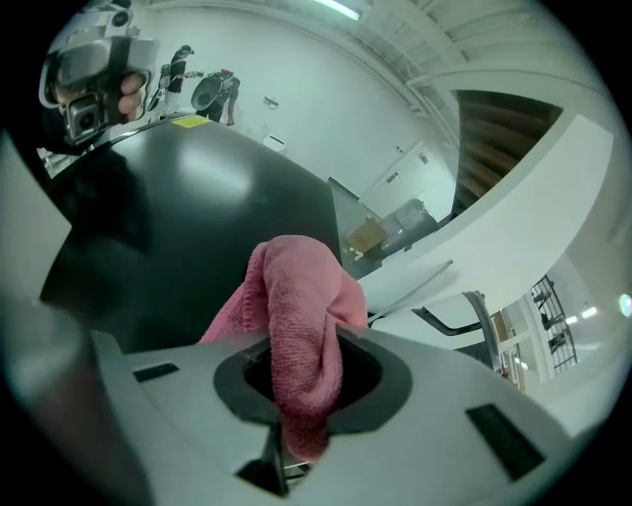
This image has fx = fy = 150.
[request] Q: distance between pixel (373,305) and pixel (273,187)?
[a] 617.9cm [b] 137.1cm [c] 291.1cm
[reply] b
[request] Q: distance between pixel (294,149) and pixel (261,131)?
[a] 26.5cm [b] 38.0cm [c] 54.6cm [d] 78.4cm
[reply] d
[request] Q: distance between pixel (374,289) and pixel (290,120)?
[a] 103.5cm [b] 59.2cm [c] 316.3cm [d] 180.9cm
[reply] c
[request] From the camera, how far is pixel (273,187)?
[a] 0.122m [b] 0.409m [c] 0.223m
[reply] c
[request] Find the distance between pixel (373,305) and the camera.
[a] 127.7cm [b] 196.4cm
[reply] a
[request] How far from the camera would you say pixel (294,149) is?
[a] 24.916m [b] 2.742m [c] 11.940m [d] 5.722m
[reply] b
